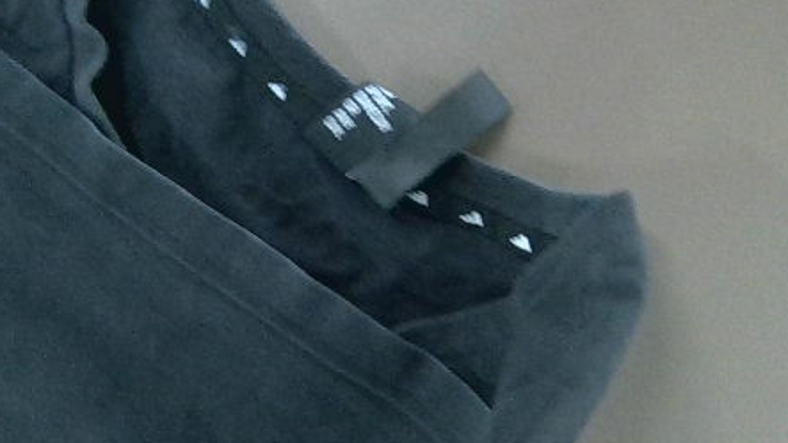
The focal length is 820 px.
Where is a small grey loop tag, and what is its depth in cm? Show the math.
Pixel: (472, 109)
Edges: (366, 191), (497, 89)
Apparent size = √((497 - 366)² + (191 - 89)²) = 166 px
Real size ≈ 5.4 cm
Depth = focal length · real size / apparent size = 820 · 5.4 / 166 = 26.7 cm
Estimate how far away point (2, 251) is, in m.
0.277
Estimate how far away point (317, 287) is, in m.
0.254
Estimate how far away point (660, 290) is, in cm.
26.6
